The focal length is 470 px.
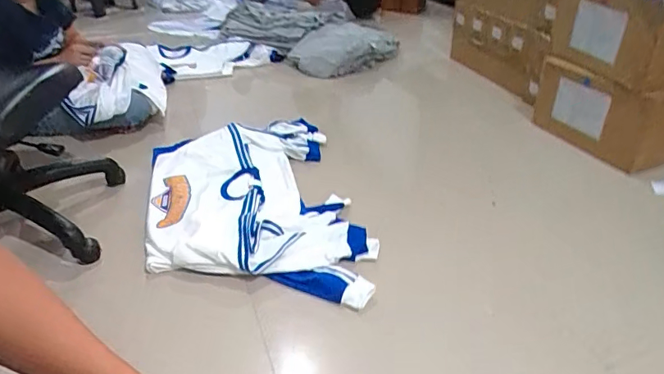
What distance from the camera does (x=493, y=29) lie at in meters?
1.821

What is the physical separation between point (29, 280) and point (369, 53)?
2.061 metres

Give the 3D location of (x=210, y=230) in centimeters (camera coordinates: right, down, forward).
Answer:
(-30.5, 10.8, 116.8)

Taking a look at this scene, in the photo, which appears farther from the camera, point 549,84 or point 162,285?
point 549,84

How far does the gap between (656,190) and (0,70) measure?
2.252 metres

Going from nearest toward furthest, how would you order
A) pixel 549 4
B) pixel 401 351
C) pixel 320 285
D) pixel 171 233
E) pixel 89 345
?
1. pixel 89 345
2. pixel 401 351
3. pixel 320 285
4. pixel 171 233
5. pixel 549 4

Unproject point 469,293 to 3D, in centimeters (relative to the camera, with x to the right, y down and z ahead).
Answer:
(38.1, 29.5, 129.4)

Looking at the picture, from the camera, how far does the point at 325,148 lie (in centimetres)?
159.5

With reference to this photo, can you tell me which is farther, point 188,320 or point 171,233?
point 171,233

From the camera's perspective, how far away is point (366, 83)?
227.2cm

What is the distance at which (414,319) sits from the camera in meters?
1.008

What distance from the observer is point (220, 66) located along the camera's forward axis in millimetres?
2407

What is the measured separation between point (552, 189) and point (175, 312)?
115.6 cm

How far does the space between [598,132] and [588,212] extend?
1.072 feet

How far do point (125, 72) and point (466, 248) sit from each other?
1.399 m

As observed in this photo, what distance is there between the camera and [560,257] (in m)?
1.395

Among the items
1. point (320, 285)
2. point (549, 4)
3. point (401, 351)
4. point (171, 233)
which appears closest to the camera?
point (401, 351)

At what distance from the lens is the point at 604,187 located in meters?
1.408

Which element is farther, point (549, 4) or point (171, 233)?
point (549, 4)

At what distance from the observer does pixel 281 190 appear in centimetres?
138.6

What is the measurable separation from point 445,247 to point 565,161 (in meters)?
0.473

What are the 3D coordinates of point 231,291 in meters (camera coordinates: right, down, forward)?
(-0.230, 0.240, 1.071)

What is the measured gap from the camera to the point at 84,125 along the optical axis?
5.550 feet
